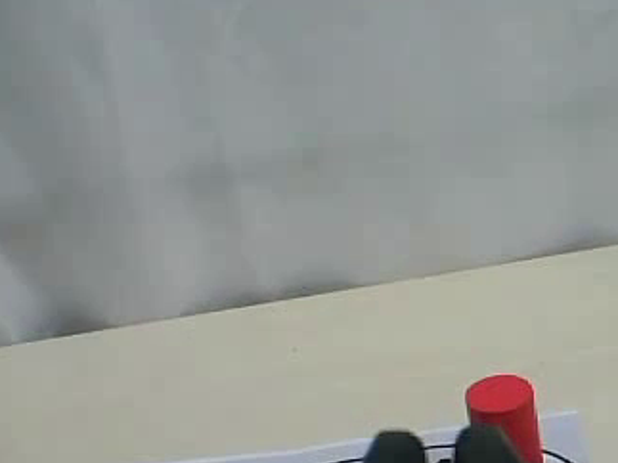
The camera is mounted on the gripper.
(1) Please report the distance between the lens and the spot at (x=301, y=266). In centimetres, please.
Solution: About 75.7 cm.
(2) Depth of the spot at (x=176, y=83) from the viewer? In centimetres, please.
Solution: About 71.2 cm.
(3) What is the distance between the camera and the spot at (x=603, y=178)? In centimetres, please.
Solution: About 70.7 cm.
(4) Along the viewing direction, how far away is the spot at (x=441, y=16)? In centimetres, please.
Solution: About 67.5 cm.
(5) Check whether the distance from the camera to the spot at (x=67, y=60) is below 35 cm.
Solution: No.
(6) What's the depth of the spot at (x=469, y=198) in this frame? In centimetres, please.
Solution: About 72.3 cm.
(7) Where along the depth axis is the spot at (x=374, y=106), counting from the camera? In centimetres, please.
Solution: About 70.4 cm.
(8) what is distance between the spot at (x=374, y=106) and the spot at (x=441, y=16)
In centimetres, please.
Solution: About 8.1 cm.
